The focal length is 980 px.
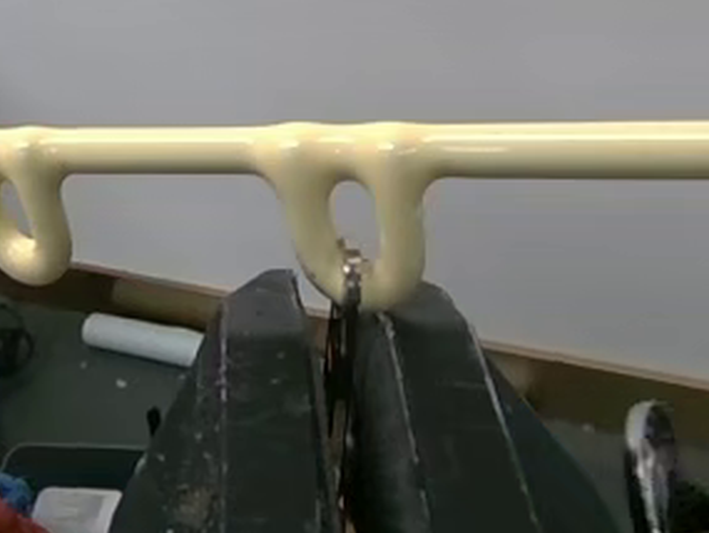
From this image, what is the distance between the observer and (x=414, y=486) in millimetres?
69

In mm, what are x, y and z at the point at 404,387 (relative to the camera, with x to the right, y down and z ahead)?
(4, 9, 78)

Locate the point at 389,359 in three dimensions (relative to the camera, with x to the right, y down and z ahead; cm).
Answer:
(0.3, 0.7, 8.2)

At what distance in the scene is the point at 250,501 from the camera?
65mm

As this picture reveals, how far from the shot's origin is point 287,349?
0.263ft

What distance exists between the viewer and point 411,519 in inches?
2.66

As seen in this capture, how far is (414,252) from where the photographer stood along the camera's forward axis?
0.09 m

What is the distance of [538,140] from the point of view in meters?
0.08

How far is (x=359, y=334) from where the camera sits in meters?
0.09

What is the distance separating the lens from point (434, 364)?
8.1 centimetres

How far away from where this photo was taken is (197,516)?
6.5 centimetres

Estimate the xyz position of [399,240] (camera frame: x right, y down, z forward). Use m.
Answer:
(0.004, -0.002, 0.087)

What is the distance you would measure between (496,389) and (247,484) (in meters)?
0.02
